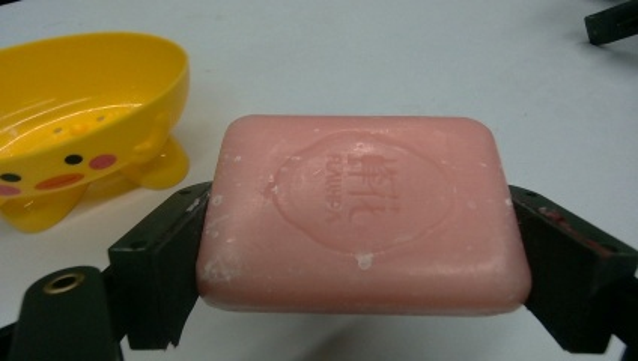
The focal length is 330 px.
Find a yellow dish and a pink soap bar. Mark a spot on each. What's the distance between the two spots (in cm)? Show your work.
Yellow dish: at (94, 86), depth ≈ 16.8 cm
Pink soap bar: at (361, 220), depth ≈ 7.4 cm
Offset in the image plane ≈ 13.9 cm
Depth offset = 16.8 − 7.4 = 9.4 cm
Total distance = √(offset in the image plane² + depth offset²) = √(13.9² + 9.4²) = 16.8 cm
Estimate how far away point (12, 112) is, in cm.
15.9
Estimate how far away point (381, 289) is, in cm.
6.8
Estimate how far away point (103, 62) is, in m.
0.164
